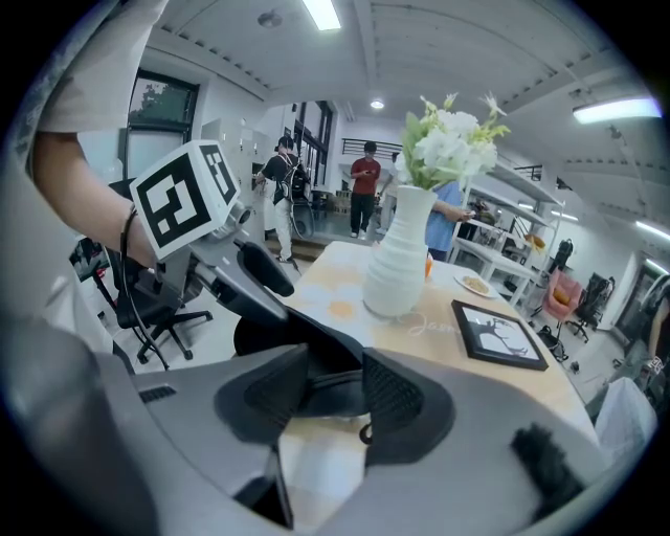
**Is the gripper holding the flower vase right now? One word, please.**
No

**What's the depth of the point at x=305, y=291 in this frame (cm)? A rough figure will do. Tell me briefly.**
About 30 cm.

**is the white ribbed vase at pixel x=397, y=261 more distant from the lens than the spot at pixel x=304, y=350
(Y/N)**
Y

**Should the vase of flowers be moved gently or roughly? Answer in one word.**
Gently

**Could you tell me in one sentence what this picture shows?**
A gripper's wide-angle view shows a table with a white vase of flowers, a framed picture and a small plate, with people, chairs and shelves in the room behind.

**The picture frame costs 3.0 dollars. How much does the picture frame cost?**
The picture frame costs 3.0 dollars.

